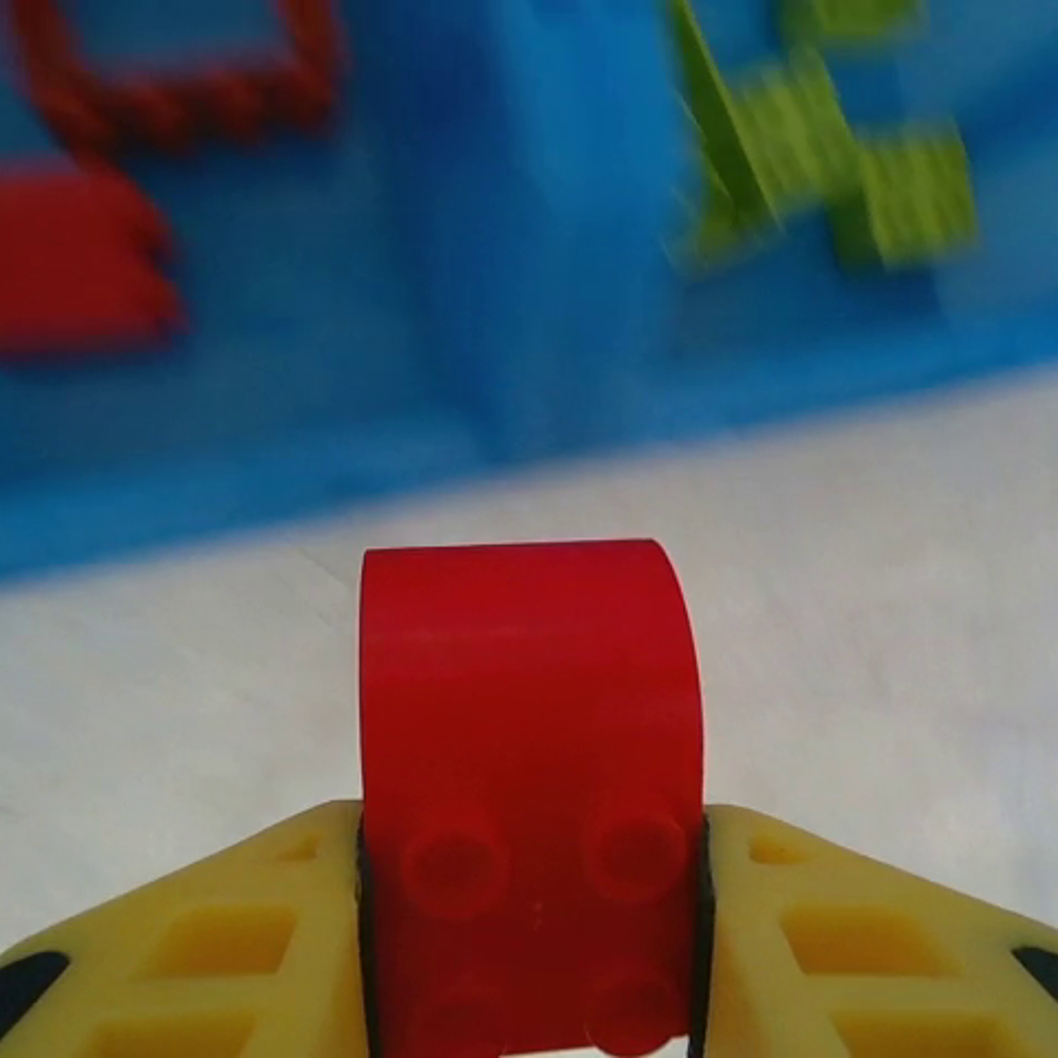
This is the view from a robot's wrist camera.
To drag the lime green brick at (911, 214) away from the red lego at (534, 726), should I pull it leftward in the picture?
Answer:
no
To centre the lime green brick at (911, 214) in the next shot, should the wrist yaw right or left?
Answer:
right
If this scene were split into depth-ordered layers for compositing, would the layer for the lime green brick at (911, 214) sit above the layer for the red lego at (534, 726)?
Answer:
no
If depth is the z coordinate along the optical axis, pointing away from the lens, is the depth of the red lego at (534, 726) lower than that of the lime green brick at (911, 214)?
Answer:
yes
